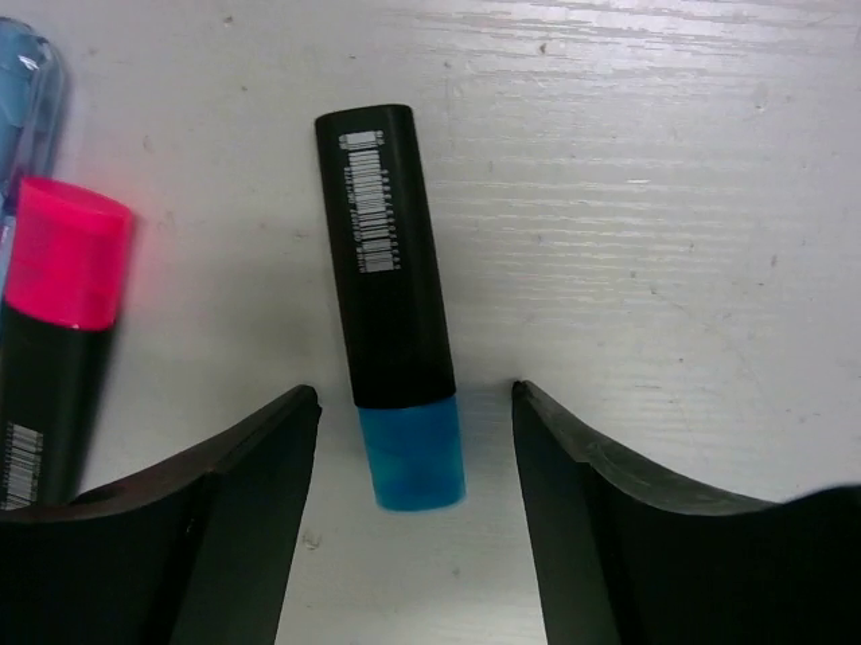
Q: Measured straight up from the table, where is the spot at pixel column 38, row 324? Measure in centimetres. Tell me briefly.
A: It's 1.5 centimetres up.
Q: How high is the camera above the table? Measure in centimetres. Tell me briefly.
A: The camera is at 14.2 centimetres.
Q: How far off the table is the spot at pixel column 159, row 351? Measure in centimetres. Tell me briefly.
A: Its height is 0.0 centimetres.
